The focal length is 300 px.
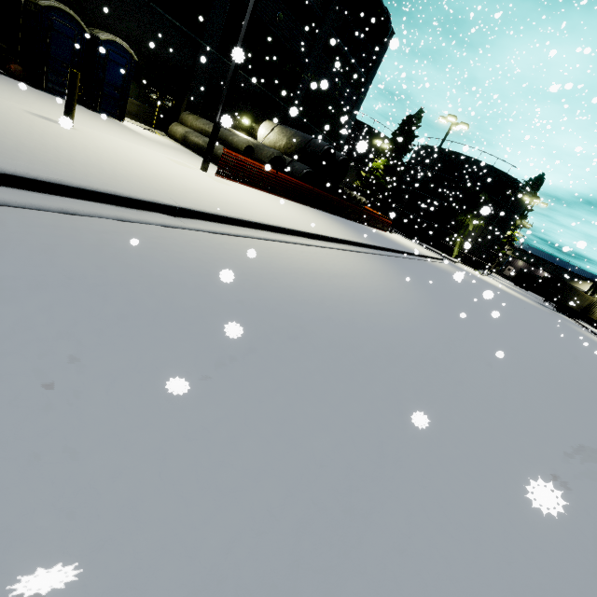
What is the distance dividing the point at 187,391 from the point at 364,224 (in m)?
21.4

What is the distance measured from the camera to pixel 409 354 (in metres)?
4.53

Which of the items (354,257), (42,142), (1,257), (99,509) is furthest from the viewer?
(354,257)

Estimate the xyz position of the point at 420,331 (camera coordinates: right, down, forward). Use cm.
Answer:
(237, 65, 582)

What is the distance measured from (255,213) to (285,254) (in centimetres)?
189

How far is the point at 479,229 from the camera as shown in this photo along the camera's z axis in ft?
135

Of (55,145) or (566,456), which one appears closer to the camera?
(566,456)

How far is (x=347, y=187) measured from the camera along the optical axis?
170 feet

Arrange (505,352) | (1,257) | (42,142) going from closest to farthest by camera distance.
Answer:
(1,257) → (42,142) → (505,352)

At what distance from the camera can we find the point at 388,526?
190cm

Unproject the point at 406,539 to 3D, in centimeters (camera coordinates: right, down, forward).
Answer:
(68, 151, 187)

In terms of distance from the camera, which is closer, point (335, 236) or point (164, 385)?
point (164, 385)

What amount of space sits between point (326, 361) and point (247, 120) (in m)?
21.8

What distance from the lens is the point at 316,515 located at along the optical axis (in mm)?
1759

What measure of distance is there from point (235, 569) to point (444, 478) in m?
1.89

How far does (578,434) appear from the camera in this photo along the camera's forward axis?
4723mm

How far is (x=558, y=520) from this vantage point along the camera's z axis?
267 cm

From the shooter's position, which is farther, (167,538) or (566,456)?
(566,456)

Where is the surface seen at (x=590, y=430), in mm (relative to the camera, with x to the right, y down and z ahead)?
(5025, 2268, 5129)

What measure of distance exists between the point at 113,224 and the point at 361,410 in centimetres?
390

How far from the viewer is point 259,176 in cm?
1202

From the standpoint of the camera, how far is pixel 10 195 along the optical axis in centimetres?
334

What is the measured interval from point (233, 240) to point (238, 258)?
1.01m
